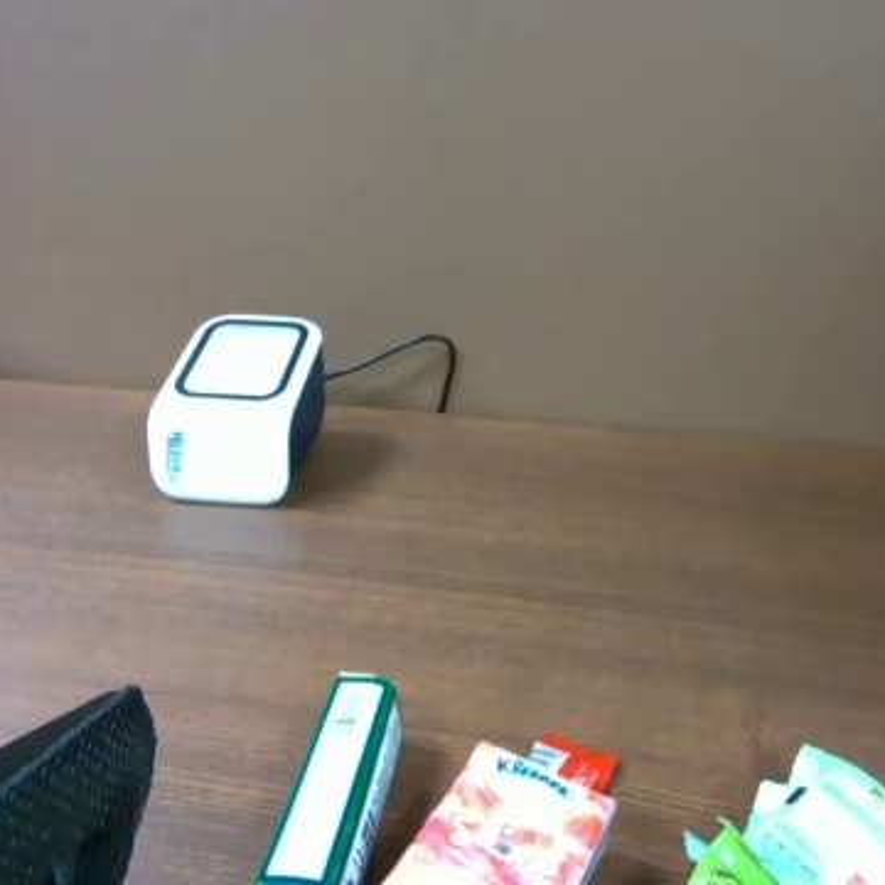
[INFO] the scanner at (237,409) lateral side vs the fingertips: left
[INFO] jaw tips to the scanner at (237,409) forward along the approach axis: 376 mm
